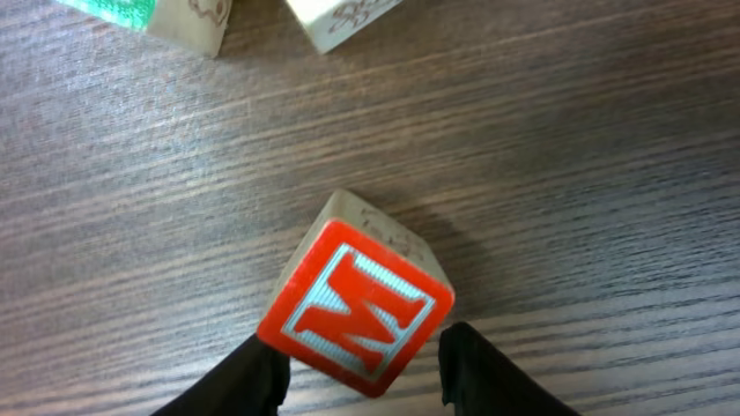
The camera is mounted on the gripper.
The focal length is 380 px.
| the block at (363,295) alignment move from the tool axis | left: 0.000 m / up: 0.025 m |
